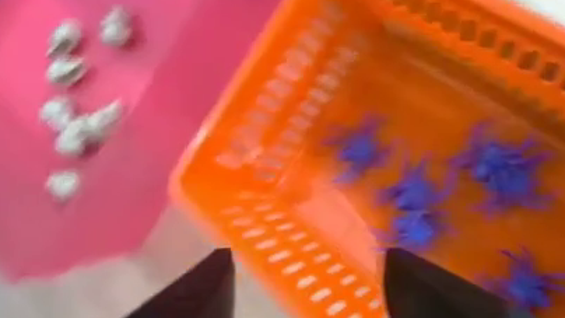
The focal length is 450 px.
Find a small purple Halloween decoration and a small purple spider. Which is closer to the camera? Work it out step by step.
Small purple Halloween decoration: at (502, 166), depth ~ 17.1 cm
Small purple spider: at (362, 151), depth ~ 19.7 cm
Compare the depths: 17.1 < 19.7
Closer to the camera: small purple Halloween decoration
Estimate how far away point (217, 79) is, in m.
0.200
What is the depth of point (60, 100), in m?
0.274
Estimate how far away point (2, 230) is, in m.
0.222
